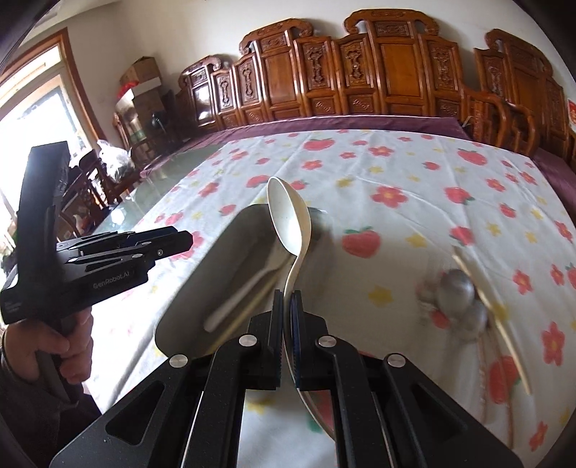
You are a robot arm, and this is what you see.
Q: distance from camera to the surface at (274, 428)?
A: 14.3 cm from the camera.
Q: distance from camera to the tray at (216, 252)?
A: 25.4 cm from the camera.
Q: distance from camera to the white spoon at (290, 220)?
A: 15.0 cm from the camera.
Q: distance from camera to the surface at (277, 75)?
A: 107.8 cm from the camera.
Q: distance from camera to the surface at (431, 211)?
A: 26.9 cm from the camera.
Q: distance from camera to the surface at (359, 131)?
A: 53.0 cm from the camera.
